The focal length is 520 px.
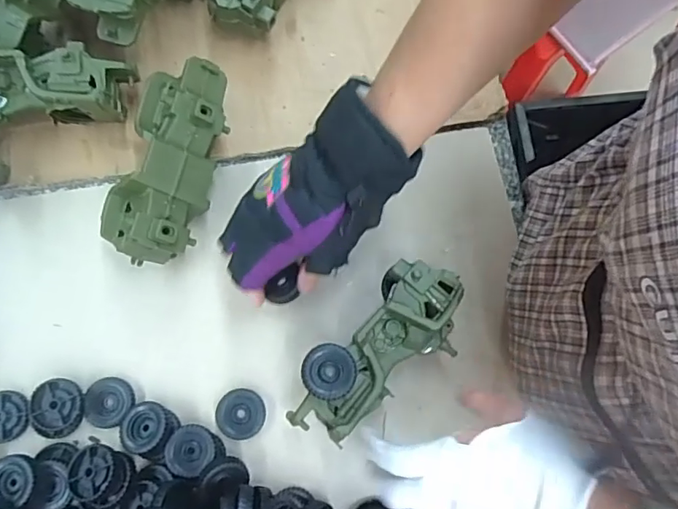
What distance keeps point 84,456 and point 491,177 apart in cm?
47.4

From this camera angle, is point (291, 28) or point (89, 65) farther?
point (291, 28)

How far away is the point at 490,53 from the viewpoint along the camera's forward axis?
1.051ft

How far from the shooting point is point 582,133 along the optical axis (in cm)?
110.6

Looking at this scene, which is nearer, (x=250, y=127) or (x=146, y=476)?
(x=146, y=476)

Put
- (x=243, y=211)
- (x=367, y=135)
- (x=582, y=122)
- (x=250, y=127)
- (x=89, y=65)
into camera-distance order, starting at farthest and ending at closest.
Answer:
1. (x=582, y=122)
2. (x=250, y=127)
3. (x=89, y=65)
4. (x=243, y=211)
5. (x=367, y=135)

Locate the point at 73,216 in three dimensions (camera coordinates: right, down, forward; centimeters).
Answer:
(-26.8, -3.8, 52.2)

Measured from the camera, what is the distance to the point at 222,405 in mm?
472

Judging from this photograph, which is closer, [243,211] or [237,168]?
[243,211]

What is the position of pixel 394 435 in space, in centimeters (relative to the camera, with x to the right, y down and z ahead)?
(5.2, 16.9, 48.4)

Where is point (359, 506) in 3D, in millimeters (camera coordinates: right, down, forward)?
(18, 230, 473)

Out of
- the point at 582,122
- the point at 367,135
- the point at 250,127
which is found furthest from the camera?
the point at 582,122

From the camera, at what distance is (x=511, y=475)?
0.335 meters

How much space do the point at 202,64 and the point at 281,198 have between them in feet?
0.589

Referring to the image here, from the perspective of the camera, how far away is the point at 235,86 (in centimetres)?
55.3

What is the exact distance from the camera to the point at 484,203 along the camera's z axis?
548 millimetres

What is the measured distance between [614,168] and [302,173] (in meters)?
0.227

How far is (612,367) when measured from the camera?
33.5 cm

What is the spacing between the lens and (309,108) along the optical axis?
54.6cm

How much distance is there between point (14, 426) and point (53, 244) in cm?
17.2

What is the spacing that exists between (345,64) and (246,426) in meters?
0.385

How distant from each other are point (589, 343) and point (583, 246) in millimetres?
71

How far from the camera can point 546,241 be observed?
0.416 meters
